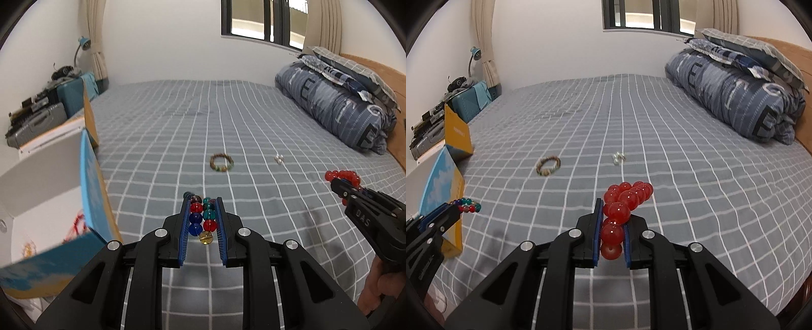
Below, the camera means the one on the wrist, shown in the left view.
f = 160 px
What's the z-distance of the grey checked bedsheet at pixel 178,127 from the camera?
About 53 cm from the camera.
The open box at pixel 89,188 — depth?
14 cm or so.
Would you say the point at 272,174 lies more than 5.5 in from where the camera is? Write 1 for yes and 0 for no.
1
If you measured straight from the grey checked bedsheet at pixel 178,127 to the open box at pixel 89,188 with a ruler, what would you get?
Estimated: 42 cm.
